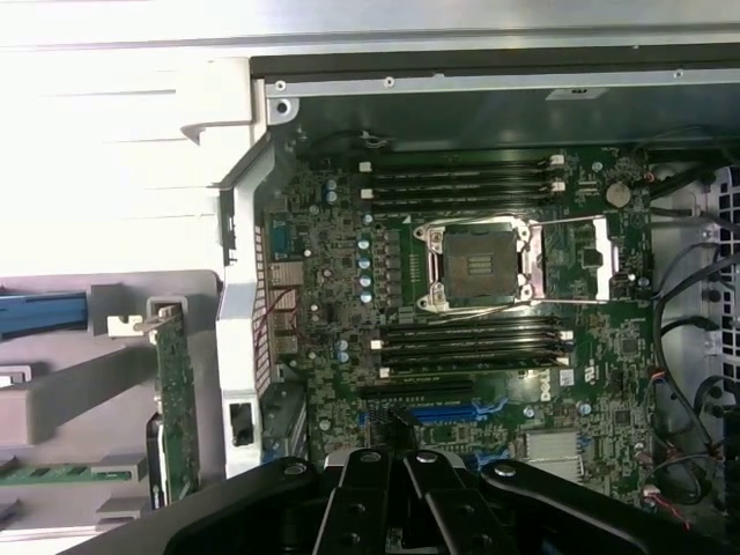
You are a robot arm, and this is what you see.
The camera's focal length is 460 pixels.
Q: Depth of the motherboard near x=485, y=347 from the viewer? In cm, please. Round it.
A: 36 centimetres, roughly.
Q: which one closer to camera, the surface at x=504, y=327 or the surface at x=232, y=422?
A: That's the surface at x=232, y=422.
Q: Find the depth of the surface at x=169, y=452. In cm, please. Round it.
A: Roughly 30 centimetres.
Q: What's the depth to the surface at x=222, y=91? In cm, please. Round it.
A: Around 20 centimetres.
